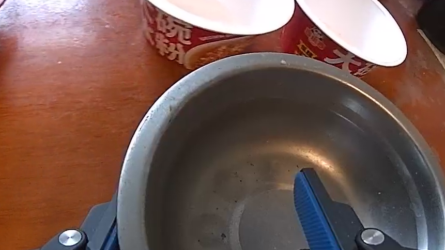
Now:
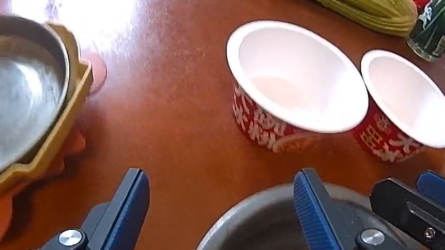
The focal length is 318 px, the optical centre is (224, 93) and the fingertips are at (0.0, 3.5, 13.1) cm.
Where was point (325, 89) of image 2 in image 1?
[249, 3]
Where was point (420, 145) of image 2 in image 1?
[363, 64]
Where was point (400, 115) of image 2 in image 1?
[339, 32]
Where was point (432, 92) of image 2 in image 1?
[377, 11]
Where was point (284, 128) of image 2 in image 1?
[189, 34]
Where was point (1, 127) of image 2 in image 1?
out of view
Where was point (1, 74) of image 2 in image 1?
out of view
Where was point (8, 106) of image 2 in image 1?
out of view
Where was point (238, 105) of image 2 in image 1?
[144, 18]
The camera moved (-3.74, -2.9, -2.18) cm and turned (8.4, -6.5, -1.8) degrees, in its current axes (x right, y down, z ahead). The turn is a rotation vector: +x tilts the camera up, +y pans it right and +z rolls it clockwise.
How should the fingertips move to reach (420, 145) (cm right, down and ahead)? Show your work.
In image 1: (363, 64)
Lens distortion: too large to triangulate
Depth by eye ≈ 21.4 cm
Right of the camera ≈ 15.5 cm
Down from the camera ≈ 4.2 cm
Offset = (right, down, depth) - fingertips = (15.5, 4.2, 21.4) - (0.0, 3.5, 13.1) = (15.5, 0.7, 8.3) cm
Would the fingertips close on that exact spot? no
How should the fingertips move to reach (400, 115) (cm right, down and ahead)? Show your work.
In image 1: (339, 32)
Lens distortion: too large to triangulate
Depth by eye ≈ 29.1 cm
Right of the camera ≈ 18.2 cm
Down from the camera ≈ 2.3 cm
Offset = (right, down, depth) - fingertips = (18.2, 2.3, 29.1) - (0.0, 3.5, 13.1) = (18.2, -1.2, 16.0) cm
Would the fingertips close on that exact spot? no
